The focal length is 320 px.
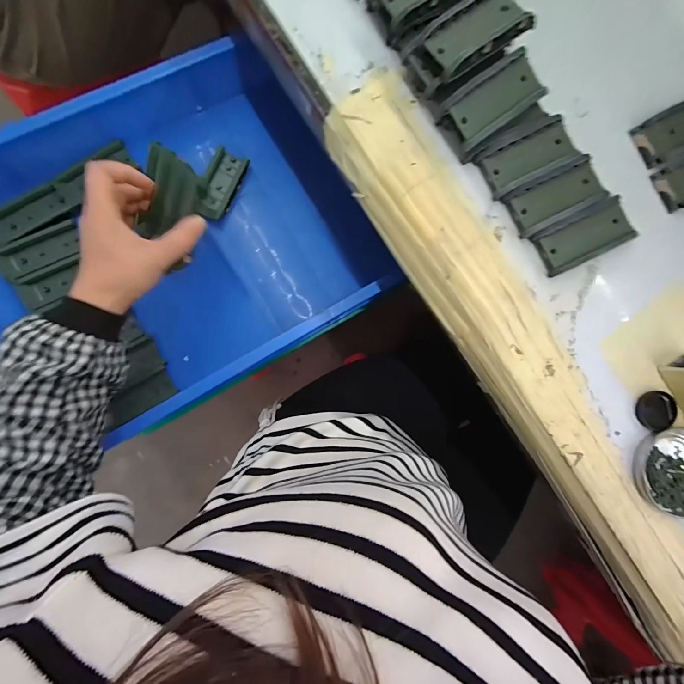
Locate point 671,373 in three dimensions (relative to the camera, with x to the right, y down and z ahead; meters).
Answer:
(0.307, 0.029, 0.292)

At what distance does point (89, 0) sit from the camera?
46.9 centimetres

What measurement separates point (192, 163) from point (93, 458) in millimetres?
473

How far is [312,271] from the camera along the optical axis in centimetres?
46.1

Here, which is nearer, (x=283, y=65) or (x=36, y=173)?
(x=283, y=65)

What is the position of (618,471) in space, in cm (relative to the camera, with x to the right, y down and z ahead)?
(25.5, 11.9, 29.0)

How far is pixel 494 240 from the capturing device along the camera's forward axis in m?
0.29

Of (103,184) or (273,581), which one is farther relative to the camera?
(103,184)

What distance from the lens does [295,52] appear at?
29.2 cm

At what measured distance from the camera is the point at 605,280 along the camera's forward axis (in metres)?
0.33

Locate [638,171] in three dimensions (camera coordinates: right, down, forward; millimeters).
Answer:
(291, -168, 308)

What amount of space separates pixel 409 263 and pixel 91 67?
63.9cm

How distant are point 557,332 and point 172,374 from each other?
0.45 metres

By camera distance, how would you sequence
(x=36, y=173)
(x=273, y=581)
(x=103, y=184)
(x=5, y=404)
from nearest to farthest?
(x=273, y=581)
(x=5, y=404)
(x=103, y=184)
(x=36, y=173)

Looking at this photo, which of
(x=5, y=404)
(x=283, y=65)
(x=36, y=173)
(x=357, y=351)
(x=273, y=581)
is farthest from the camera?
(x=357, y=351)

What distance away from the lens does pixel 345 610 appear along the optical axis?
136 mm

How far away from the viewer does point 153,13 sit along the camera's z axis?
0.53 metres

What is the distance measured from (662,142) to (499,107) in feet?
0.57

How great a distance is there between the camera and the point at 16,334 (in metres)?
0.25

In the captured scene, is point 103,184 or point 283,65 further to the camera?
point 283,65

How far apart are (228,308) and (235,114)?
282 mm

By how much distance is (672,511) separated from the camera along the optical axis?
11.40 inches

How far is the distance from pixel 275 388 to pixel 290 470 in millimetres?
678
